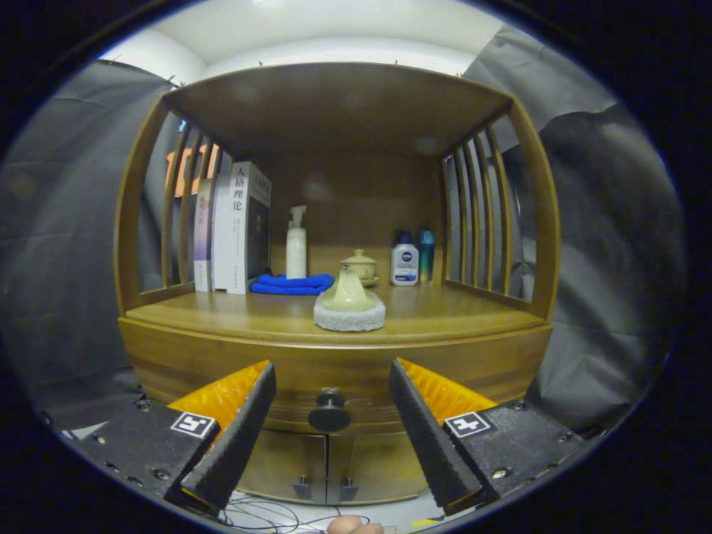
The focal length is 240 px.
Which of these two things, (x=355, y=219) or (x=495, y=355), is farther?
(x=355, y=219)

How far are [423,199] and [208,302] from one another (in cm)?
51.8

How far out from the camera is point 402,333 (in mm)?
213

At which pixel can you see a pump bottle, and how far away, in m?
(297, 245), 0.493 m

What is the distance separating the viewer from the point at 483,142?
34.5cm

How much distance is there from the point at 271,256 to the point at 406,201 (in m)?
0.355

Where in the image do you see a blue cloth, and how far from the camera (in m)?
[290, 284], 0.392 m

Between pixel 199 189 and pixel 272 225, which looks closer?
pixel 199 189

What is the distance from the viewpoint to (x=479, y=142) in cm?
34.5

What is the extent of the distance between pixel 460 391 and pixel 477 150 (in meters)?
0.457

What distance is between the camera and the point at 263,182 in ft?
1.459

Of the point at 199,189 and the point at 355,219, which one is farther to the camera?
the point at 355,219

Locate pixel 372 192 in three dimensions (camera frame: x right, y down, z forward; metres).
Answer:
(0.042, -0.202, 0.541)

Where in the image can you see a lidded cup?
(360, 266)

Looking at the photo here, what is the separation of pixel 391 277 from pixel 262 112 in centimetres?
46.9

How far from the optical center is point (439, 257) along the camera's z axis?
55.9cm

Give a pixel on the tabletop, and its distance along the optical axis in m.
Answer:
(211, 315), 0.231 m

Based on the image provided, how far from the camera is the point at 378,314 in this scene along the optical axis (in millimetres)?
222

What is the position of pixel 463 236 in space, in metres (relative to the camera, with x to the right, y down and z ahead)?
(0.224, -0.073, 0.455)

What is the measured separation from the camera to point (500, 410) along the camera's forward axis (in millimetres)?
66

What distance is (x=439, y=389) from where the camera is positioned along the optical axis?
10.3 centimetres

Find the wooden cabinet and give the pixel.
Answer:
(181, 363)
